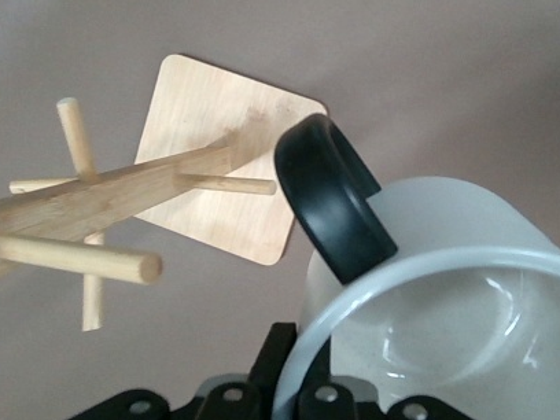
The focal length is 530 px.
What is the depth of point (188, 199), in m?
0.501
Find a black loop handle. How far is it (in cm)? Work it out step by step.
Location: (327, 181)
Opposite edges: (291, 129), (376, 262)
Span in pixels = √((376 − 291)² + (262 − 129)²) = 158 px
Actual span ≈ 3.7 cm
Distance from the camera = focal length × actual span ÷ span in pixels = 530 × 3.7 ÷ 158 = 12.4 cm
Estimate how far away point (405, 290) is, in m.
0.196
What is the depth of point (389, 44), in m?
0.469
